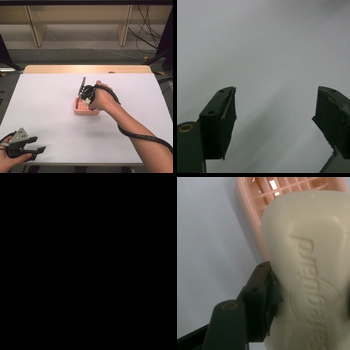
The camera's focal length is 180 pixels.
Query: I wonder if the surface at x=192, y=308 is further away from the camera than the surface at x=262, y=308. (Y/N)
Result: Y
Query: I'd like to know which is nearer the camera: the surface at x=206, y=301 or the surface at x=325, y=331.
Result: surface at x=325, y=331
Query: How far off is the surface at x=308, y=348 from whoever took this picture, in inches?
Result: 3.2
